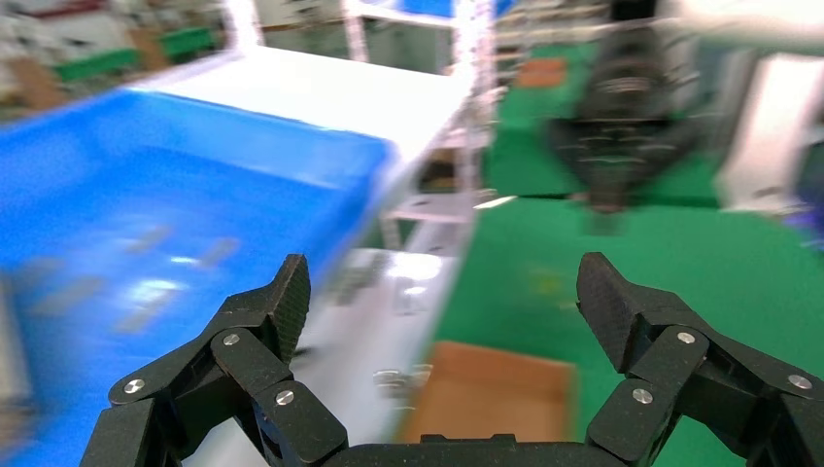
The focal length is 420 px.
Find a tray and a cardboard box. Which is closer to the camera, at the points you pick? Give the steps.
Tray: pixel (146, 196), depth ≈ 44.9 cm
Cardboard box: pixel (496, 395), depth ≈ 55.9 cm
Comparison: 44.9 < 55.9
Closer to the camera: tray
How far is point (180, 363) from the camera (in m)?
0.100
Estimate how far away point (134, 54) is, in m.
2.736
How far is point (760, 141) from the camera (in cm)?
167.7
